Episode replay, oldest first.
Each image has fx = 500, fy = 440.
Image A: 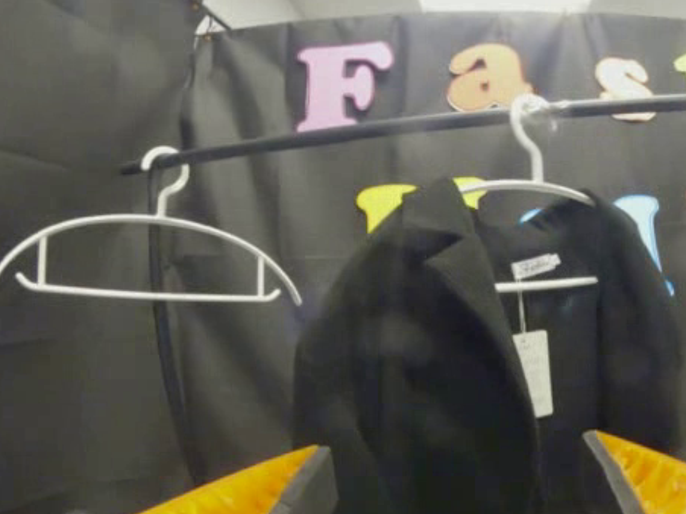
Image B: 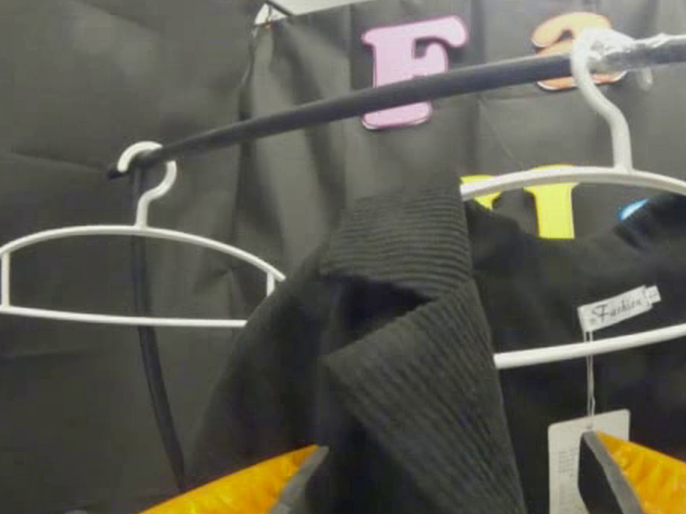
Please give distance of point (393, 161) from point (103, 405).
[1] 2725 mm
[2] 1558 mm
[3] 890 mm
3
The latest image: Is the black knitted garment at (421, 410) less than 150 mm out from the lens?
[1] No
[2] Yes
2
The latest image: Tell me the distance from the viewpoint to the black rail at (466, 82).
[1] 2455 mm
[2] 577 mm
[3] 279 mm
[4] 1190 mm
3
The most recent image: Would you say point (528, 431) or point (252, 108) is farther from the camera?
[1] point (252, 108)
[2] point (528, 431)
1
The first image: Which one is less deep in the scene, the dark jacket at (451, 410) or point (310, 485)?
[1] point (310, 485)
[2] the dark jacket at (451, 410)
1
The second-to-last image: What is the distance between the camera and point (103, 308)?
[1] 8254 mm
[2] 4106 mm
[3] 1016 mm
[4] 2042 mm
3
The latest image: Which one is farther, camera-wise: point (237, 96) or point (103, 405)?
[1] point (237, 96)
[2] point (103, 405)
1
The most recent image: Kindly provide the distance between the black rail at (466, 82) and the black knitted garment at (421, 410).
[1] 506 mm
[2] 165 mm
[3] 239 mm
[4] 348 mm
3
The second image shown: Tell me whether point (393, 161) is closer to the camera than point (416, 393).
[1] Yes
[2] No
2
